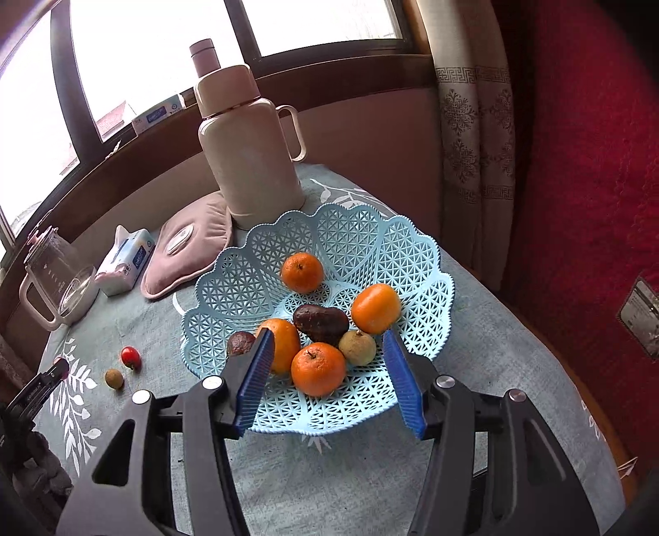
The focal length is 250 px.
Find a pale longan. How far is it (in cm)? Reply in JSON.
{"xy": [357, 346], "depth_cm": 17.3}
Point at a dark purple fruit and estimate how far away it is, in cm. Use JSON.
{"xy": [321, 322], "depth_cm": 18.2}
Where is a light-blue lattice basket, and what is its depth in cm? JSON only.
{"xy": [412, 256], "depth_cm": 20.8}
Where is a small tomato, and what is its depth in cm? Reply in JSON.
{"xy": [131, 357], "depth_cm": 21.7}
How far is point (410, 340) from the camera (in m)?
0.171
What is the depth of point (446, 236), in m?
0.933
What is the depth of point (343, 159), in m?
0.644
